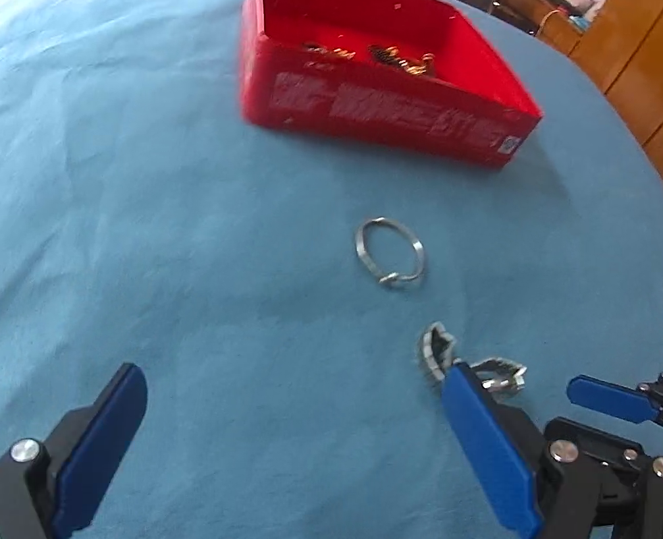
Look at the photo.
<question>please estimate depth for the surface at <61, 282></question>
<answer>17.7 cm</answer>
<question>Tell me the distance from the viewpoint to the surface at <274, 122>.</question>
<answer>28.0 cm</answer>
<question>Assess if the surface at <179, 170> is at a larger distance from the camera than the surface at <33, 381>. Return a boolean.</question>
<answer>true</answer>
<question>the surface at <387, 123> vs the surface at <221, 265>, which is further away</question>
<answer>the surface at <387, 123></answer>
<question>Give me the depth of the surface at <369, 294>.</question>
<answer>23.6 cm</answer>
